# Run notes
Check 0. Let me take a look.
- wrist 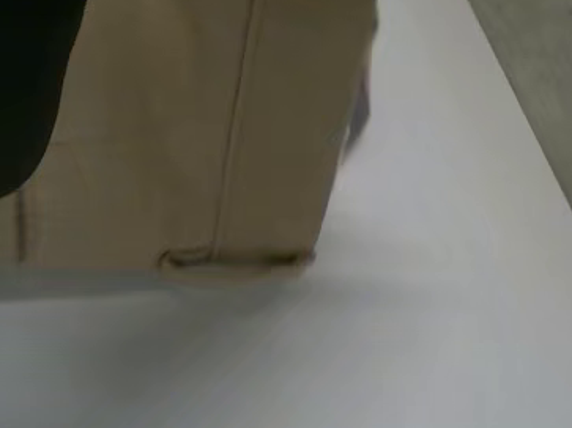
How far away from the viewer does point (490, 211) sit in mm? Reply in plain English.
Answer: 481 mm from the camera.
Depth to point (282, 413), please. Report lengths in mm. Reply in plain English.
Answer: Around 264 mm.
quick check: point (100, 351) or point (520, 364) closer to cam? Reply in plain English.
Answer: I'd say point (100, 351).
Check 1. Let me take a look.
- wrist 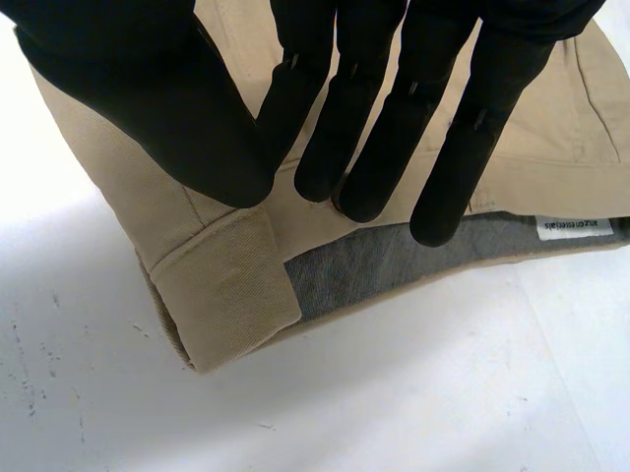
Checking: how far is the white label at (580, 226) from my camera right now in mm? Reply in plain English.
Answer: It's roughly 259 mm from the lens.
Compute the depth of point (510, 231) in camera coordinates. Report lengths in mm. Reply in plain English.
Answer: Roughly 234 mm.
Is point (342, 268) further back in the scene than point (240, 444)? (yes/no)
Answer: Yes
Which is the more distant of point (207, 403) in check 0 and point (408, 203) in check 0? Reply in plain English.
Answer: Point (408, 203) in check 0 is further.
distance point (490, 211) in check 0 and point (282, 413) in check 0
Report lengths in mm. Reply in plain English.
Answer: I'd say 285 mm.
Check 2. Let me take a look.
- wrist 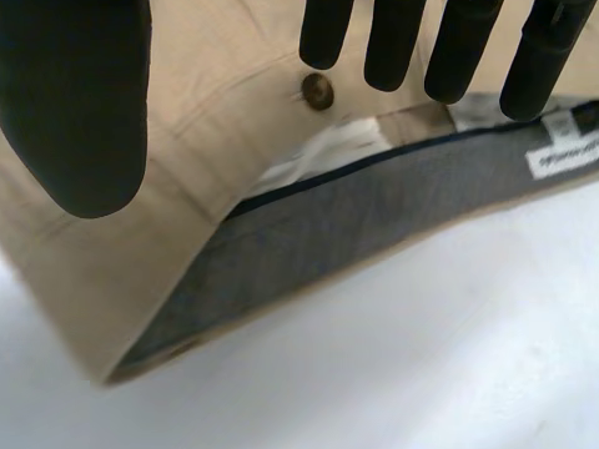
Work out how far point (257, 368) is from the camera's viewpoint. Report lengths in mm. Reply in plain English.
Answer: 200 mm or so.
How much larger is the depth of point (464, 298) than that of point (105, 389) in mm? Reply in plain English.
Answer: Point (464, 298) is farther by 58 mm.
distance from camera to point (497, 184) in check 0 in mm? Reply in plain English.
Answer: Depth: 518 mm.
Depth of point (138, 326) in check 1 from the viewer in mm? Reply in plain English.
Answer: Looks like 151 mm.
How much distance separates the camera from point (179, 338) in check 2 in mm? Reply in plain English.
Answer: Around 193 mm.
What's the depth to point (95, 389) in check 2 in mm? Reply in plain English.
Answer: Point (95, 389) in check 2 sits about 182 mm away.
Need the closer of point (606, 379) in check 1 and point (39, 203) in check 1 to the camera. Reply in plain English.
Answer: Point (39, 203) in check 1 is in front.
